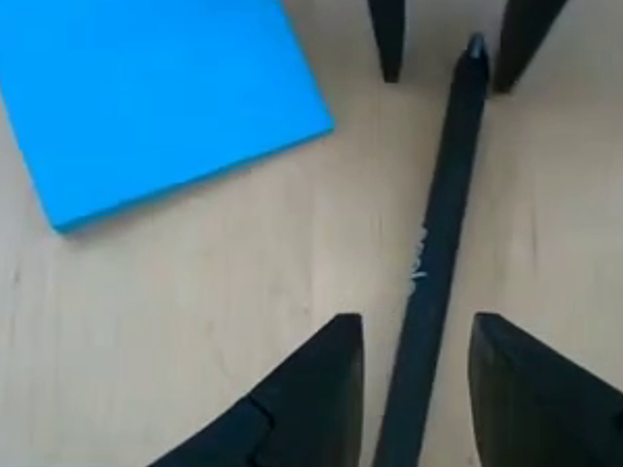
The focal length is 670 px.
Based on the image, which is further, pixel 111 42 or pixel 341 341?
pixel 111 42

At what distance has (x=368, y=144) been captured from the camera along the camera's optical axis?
184mm

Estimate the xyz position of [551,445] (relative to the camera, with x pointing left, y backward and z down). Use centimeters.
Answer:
(-2.6, -7.2, 2.3)

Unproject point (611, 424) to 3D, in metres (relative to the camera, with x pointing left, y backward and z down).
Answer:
(-0.031, -0.067, 0.020)

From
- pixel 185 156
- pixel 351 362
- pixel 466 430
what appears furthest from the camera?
pixel 185 156

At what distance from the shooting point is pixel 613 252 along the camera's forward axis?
0.173 meters

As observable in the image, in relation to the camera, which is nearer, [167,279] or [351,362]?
[351,362]

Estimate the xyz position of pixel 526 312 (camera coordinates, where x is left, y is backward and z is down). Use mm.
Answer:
(-54, -166, 20)

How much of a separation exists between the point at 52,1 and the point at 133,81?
0.036m

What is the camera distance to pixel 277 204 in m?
0.177

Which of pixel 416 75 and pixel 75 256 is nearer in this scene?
pixel 75 256

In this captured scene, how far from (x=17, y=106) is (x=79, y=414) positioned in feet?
0.265

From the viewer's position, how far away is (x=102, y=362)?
0.161 meters

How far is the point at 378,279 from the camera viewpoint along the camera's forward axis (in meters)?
0.169

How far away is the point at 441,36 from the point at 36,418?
0.149 meters

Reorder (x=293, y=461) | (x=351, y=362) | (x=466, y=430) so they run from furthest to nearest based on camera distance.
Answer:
(x=466, y=430), (x=351, y=362), (x=293, y=461)

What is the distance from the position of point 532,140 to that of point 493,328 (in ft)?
0.339

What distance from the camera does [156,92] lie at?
183mm

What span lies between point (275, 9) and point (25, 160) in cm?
8.0

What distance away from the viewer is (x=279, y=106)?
18.3 centimetres

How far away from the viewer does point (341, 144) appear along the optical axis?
0.604 feet

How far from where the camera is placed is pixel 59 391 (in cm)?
15.9

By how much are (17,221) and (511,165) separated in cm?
13.0
